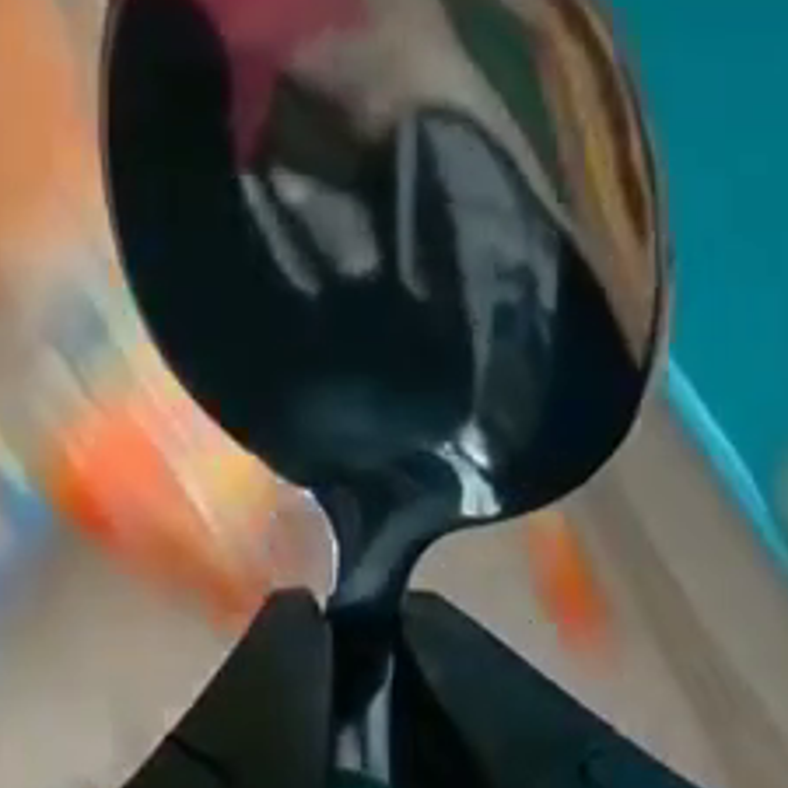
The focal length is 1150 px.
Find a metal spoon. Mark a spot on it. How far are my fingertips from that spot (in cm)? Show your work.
Where the fingertips would meet: pixel (382, 655), depth ≈ 10.9 cm
Metal spoon: pixel (379, 155), depth ≈ 10.4 cm
Forward = object depth - fingertip depth = 10.4 - 10.9 = -0.5 cm
Right of the fingertips ≈ -0.1 cm
Down from the fingertips ≈ -4.6 cm
Straight-line distance = √(forward² + right² + down²) = √((-0.5)² + (-0.1)² + (-4.6)²) = 4.6 cm
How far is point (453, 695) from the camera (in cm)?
8.5
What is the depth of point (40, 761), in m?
0.379
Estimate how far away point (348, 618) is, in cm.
10.2
